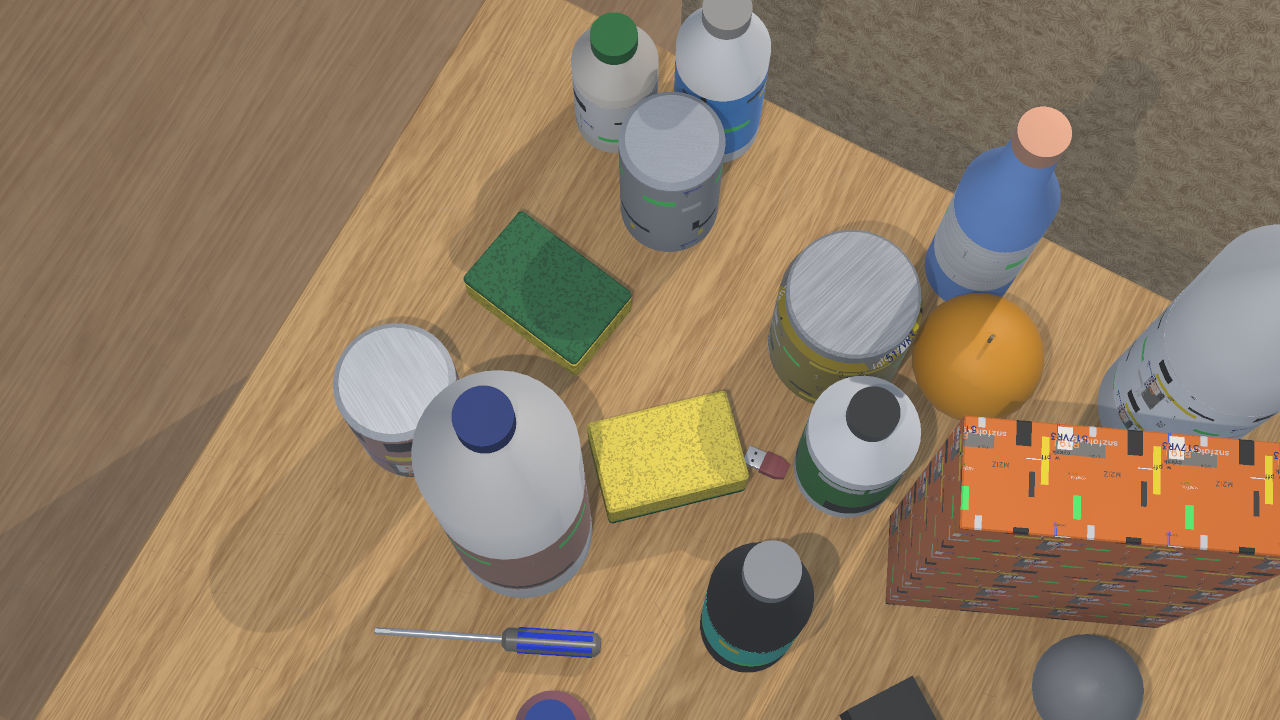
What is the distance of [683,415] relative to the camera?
3.669 feet

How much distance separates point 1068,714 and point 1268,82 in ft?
2.211

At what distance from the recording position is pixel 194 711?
1.108 meters

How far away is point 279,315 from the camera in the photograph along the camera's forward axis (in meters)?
2.099

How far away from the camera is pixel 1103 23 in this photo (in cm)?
152.5

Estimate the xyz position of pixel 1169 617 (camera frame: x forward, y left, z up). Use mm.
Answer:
(1074, -324, -157)

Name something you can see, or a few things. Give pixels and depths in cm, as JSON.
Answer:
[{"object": "can", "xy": [390, 389], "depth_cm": 105.1}, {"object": "sponge", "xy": [548, 293], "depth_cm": 114.6}]

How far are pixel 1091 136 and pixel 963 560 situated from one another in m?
0.874

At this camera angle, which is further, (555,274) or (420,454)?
(555,274)

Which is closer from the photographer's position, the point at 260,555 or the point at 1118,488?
the point at 1118,488

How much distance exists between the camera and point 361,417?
104.6 centimetres

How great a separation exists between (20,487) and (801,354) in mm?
1277

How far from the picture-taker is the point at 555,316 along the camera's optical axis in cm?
114.2

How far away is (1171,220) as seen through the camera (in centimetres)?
178.5

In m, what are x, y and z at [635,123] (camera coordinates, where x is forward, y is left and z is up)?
(1.084, 0.003, 0.146)

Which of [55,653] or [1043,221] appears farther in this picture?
[55,653]

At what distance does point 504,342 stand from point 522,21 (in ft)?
0.772

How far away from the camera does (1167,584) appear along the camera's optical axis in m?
0.962
